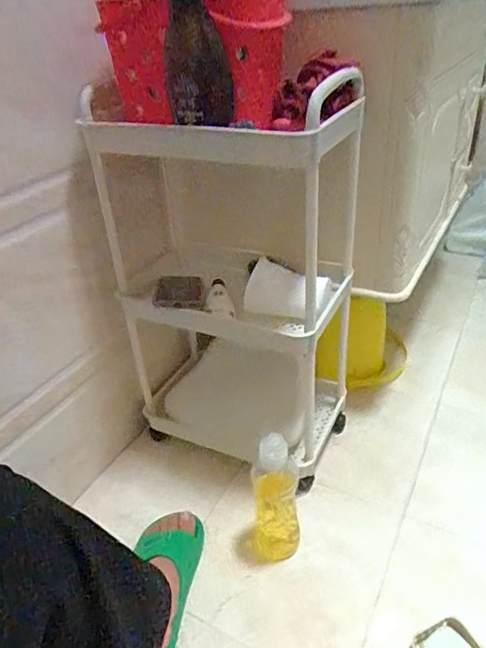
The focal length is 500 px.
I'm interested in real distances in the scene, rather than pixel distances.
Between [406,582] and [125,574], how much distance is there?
44.6 cm

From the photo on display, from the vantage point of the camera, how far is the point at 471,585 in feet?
2.411

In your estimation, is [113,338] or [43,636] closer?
[43,636]

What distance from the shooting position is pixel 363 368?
109.6 centimetres

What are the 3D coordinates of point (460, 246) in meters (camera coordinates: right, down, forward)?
(0.697, -0.249, 1.598)

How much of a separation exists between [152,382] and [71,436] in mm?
206

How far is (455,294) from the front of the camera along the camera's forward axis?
1.398 metres

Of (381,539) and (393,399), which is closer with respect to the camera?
(381,539)

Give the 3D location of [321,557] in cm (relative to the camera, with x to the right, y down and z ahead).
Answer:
(12.5, 37.1, 79.3)

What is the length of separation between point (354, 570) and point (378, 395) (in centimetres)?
40.5

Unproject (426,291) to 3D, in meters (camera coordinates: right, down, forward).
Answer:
(0.523, -0.094, 1.422)

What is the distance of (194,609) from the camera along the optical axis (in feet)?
2.409

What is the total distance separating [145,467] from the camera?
0.951 meters

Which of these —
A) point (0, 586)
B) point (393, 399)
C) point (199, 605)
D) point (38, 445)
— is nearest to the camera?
point (0, 586)

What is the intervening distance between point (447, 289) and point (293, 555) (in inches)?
36.69

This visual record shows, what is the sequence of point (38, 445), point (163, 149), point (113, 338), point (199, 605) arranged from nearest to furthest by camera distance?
point (163, 149)
point (199, 605)
point (38, 445)
point (113, 338)

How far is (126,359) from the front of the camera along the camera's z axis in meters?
0.960

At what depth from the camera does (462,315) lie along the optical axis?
131.6 cm

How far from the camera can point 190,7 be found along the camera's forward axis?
56.6cm

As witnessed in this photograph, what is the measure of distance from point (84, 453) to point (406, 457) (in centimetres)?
60.1

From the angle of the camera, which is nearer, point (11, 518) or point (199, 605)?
point (11, 518)

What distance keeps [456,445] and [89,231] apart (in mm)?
784

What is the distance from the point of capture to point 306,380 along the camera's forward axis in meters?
0.787
